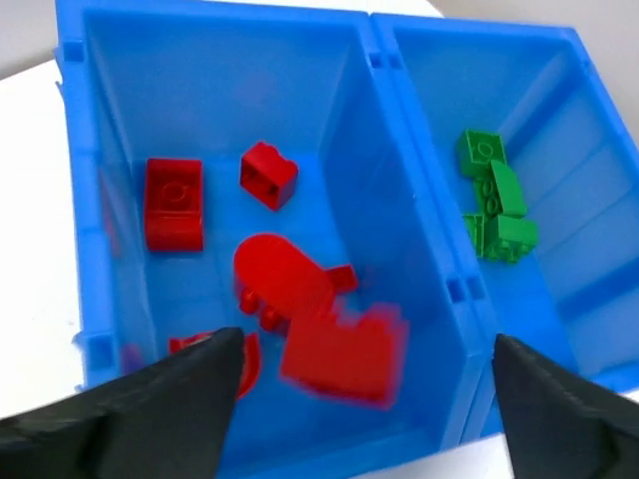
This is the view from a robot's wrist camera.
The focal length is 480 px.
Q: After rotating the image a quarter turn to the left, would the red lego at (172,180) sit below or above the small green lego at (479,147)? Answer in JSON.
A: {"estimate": "below"}
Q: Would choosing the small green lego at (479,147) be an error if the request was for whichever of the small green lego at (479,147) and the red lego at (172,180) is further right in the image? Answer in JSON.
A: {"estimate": "no"}
